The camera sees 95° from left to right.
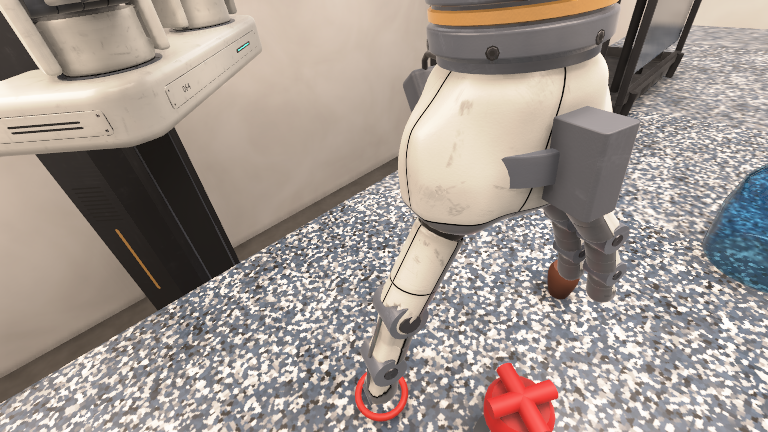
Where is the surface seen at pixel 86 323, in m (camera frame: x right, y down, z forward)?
(-1.250, 0.452, 1.478)

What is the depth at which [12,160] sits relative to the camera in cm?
113.1

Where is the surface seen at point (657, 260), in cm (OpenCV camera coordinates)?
(31.6, 5.1, 40.7)

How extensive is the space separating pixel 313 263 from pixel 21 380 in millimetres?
1647

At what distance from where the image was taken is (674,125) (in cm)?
65.5

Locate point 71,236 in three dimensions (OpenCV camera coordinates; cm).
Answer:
(-117.4, 7.7, 132.1)

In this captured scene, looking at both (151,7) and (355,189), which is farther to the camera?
(355,189)

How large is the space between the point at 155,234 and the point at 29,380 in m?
1.072

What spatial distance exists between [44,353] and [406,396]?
71.52 inches

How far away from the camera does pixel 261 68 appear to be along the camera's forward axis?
1.558 metres

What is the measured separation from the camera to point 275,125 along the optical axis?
171.3 cm

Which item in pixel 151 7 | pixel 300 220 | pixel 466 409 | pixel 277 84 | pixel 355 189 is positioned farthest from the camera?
pixel 355 189

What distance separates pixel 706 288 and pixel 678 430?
0.174 metres

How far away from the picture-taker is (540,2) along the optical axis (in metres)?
0.092

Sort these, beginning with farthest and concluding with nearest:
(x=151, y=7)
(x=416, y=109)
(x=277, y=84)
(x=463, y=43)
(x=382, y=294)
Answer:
(x=277, y=84), (x=151, y=7), (x=382, y=294), (x=416, y=109), (x=463, y=43)

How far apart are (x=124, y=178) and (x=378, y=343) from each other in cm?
83.6

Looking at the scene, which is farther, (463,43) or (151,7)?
(151,7)

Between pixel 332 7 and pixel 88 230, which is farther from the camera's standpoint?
pixel 332 7

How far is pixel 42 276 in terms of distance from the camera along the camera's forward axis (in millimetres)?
1308

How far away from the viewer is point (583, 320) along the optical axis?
355 millimetres

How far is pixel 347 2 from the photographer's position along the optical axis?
1.717 meters

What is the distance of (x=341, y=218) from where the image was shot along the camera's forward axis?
52.4 centimetres

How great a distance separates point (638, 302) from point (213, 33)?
85.5 centimetres
